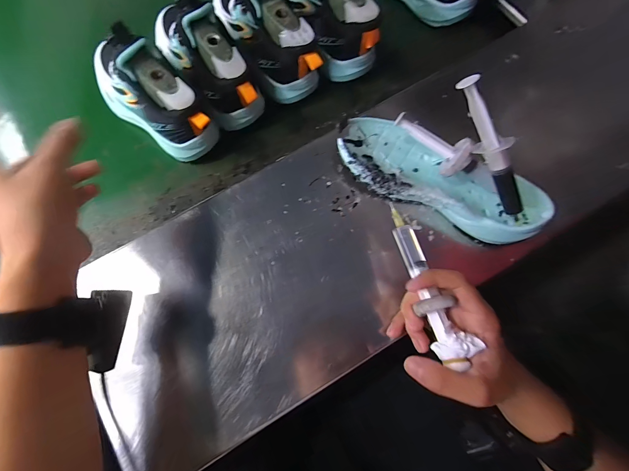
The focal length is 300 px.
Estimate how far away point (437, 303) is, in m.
0.250
